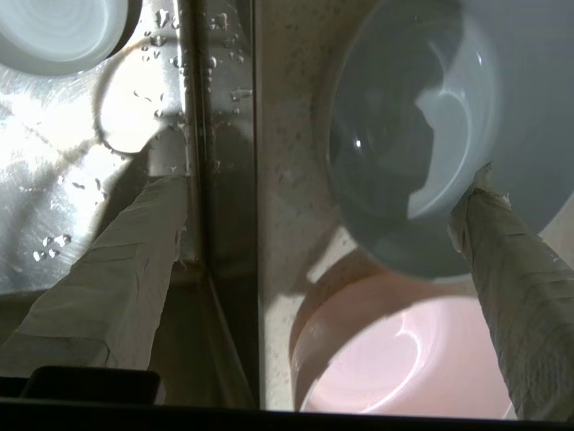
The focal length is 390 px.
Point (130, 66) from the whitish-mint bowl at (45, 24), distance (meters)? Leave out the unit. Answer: 0.069
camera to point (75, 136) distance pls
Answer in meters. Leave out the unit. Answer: 0.340
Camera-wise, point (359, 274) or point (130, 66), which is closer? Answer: point (359, 274)
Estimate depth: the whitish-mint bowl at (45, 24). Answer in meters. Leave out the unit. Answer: 0.311
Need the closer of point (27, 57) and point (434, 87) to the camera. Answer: point (434, 87)
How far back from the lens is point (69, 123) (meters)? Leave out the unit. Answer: 0.335
